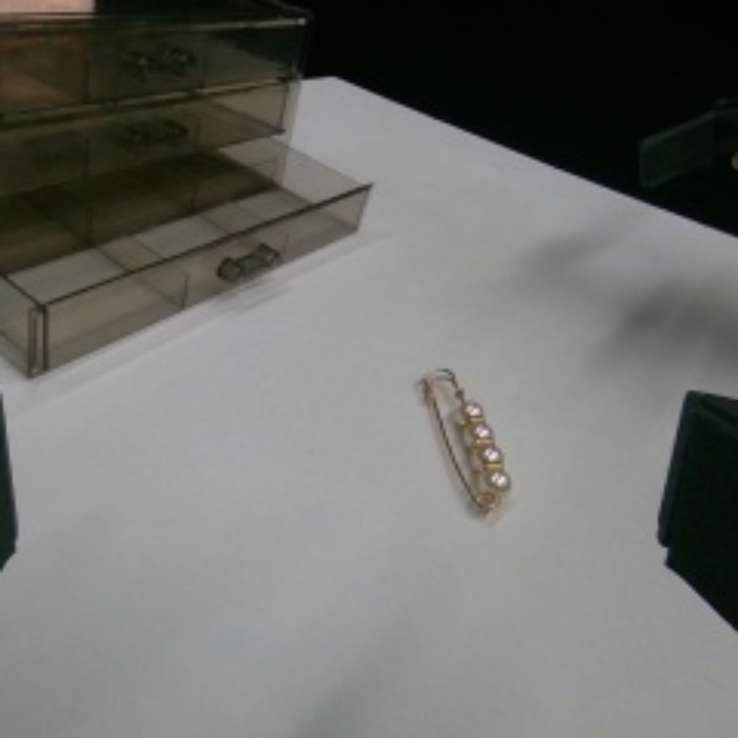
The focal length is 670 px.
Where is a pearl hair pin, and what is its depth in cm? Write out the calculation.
Location: (487, 484)
Opposite edges: (445, 449), (491, 429)
Span in the image = √((491 − 445)² + (449 − 429)²) = 50 px
Real span ≈ 1.9 cm
Depth = focal length × real span ÷ span in the image = 670 × 1.9 ÷ 50 = 25.5 cm
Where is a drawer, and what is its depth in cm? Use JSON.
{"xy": [66, 265], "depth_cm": 31.0}
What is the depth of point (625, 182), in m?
0.684
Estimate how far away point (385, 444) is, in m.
0.258
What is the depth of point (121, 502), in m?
0.212
